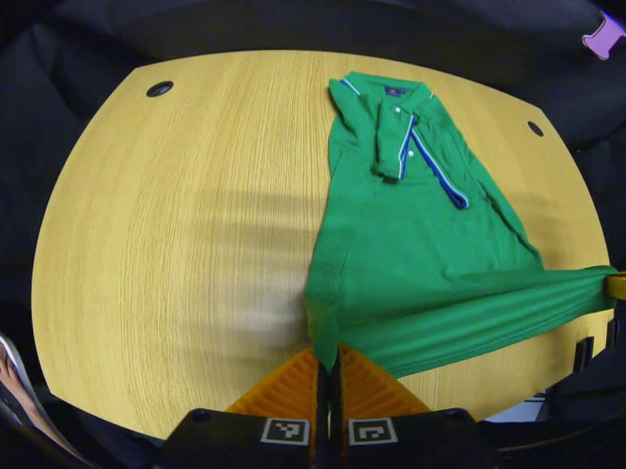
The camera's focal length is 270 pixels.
Q1. Measure the spot at pixel (270, 117) to the spot at pixel (196, 372), straight line.
A) 315 mm
B) 143 mm
C) 65 mm
D) 30 mm
A1. A

Q2. What's the z-distance of the spot at pixel (286, 249) from the camera?
A) 131 mm
B) 229 mm
A2. B

Q3. Which is nearer to us in this shot, the spot at pixel (196, 372) or the spot at pixel (526, 225)?
A) the spot at pixel (196, 372)
B) the spot at pixel (526, 225)
A3. A

Q4. the depth at the spot at pixel (137, 295)?
A) 432 mm
B) 209 mm
C) 896 mm
D) 1858 mm
A4. B

Q5. Roughly how much farther back than the spot at pixel (128, 294) is the spot at pixel (270, 117)?
A) 154 mm
B) 18 mm
C) 75 mm
D) 36 mm
A5. C

Q6. How far from the camera would you say the spot at pixel (151, 298) is?
A) 209 mm
B) 108 mm
A6. A

Q7. Estimate the real-world distance between the spot at pixel (137, 295) and the spot at pixel (286, 249).
A) 249 mm
B) 158 mm
C) 393 mm
A7. B

